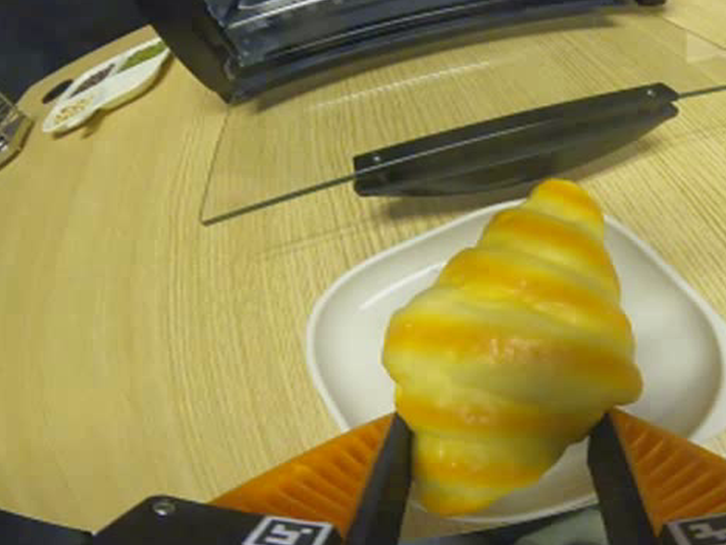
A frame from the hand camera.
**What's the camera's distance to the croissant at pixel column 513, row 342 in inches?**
approximately 4.5 inches

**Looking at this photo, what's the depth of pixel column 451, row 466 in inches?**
approximately 4.8 inches

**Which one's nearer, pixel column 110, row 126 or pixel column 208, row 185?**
pixel column 208, row 185

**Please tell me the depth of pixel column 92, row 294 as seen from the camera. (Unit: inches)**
approximately 11.6 inches

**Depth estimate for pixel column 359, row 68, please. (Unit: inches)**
approximately 13.3 inches

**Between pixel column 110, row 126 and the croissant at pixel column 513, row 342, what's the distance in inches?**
approximately 17.5 inches

